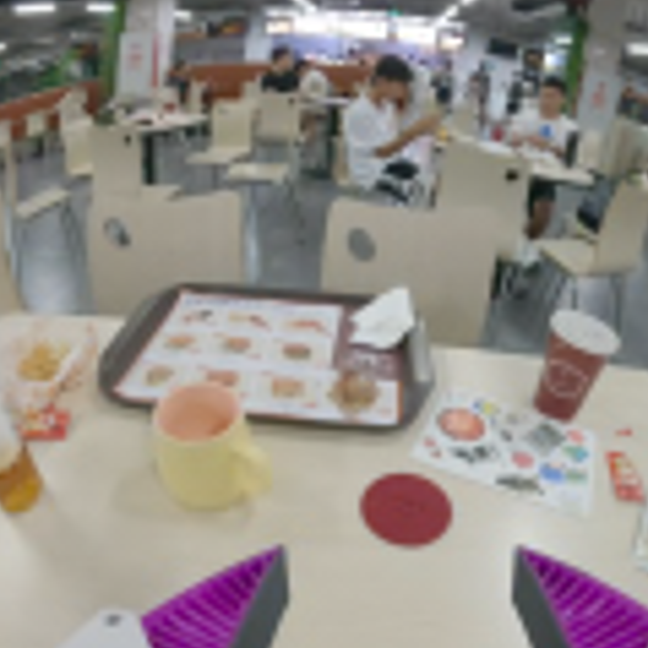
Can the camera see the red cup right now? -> yes
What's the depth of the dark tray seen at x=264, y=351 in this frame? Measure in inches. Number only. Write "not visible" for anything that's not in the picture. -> 25.2
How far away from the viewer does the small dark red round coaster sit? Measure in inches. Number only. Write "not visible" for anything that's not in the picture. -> 17.0
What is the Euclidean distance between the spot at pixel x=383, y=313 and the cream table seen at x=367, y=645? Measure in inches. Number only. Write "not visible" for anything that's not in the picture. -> 18.6
